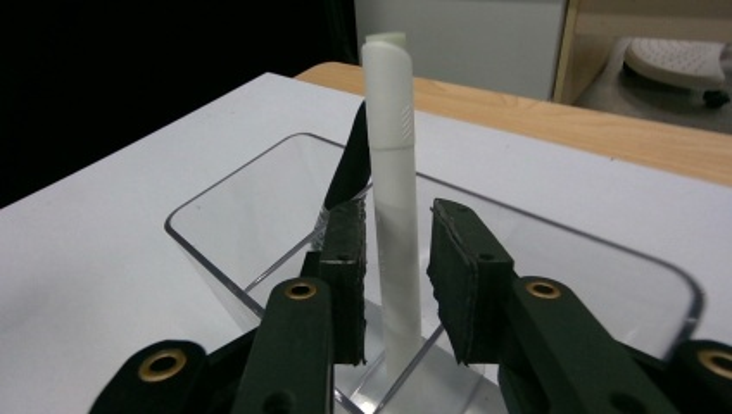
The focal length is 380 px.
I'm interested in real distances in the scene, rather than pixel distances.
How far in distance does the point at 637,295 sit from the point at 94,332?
26.5 cm

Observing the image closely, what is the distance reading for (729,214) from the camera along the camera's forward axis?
206 mm

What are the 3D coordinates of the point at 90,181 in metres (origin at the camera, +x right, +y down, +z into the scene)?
(-0.261, -0.025, 0.354)

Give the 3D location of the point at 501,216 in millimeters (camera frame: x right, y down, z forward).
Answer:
(38, 2, 103)

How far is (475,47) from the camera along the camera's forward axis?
1.37 meters

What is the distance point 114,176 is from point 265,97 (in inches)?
6.98

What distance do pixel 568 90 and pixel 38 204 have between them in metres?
1.51

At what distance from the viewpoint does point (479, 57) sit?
4.535 feet

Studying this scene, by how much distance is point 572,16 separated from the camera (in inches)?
44.27

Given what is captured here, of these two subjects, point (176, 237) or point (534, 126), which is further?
point (534, 126)

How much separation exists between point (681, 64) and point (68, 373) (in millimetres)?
1803

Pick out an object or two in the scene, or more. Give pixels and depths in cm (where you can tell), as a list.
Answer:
- clear box (261, 207)
- black pen (351, 164): 11.7 cm
- white pen (389, 173): 9.3 cm

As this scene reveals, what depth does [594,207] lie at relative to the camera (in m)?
0.23

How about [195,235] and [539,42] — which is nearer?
[195,235]

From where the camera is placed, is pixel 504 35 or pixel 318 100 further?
pixel 504 35

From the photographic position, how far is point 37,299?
9.75 inches

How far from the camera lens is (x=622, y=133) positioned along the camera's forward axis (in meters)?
0.31

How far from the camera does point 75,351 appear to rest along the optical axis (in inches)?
8.34
